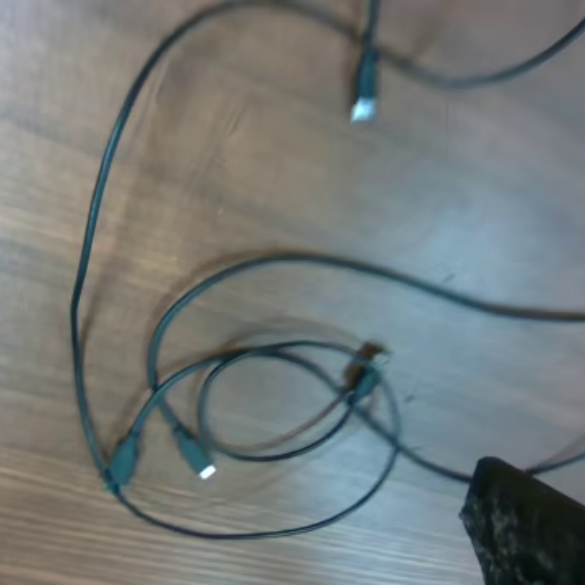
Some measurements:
- gripper advance to level with the plug at (199, 460): 16.7 cm.
- the plug at (199, 460) side relative to gripper (left/right): Left.
